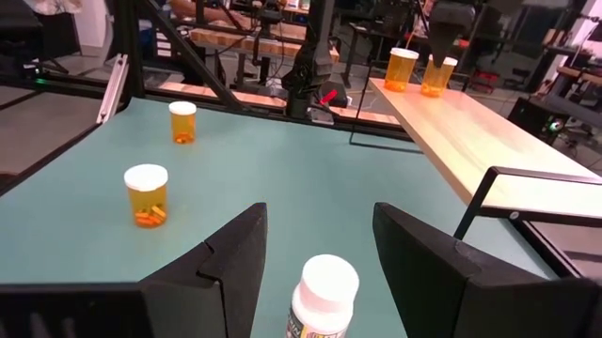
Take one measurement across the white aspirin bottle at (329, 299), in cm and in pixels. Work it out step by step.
Real span: about 4.8 cm
Opposite edges: (293, 292), (352, 305)
Span in pixels = sqrt((352 - 293)^2 + (305 - 292)^2) = 60 px
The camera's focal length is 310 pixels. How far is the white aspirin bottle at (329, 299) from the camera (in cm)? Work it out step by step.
Depth = focal length * real span / span in pixels = 310 * 4.8 / 60 = 24.8 cm
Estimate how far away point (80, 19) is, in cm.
340.4
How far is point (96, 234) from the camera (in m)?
0.354
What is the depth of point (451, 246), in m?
0.074
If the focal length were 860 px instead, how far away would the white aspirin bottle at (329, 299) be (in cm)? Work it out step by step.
Depth = focal length * real span / span in pixels = 860 * 4.8 / 60 = 68.8 cm
